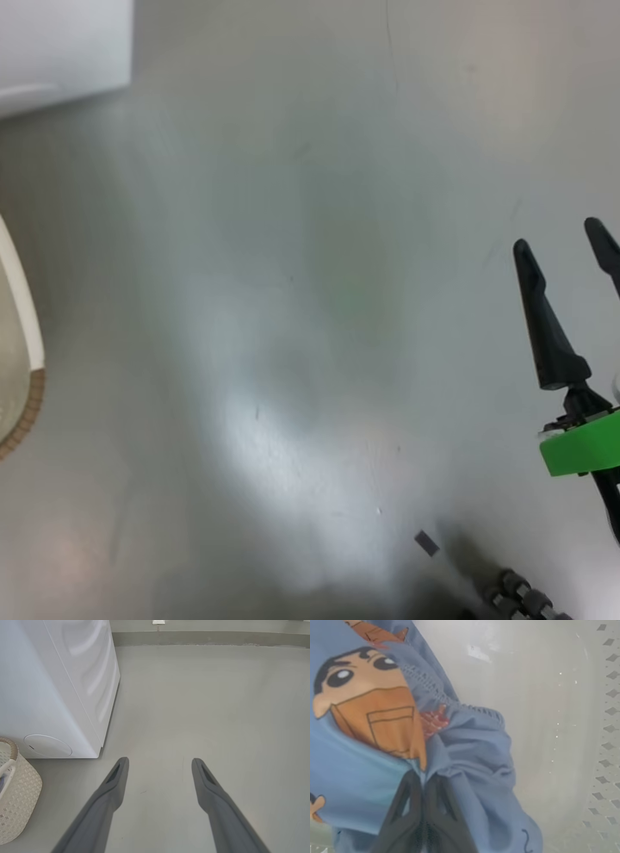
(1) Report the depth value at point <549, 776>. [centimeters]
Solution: 20.1 cm
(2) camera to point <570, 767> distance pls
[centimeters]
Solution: 20.2 cm
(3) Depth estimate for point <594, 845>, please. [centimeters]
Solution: 18.3 cm
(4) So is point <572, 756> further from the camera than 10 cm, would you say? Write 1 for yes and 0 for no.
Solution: 1
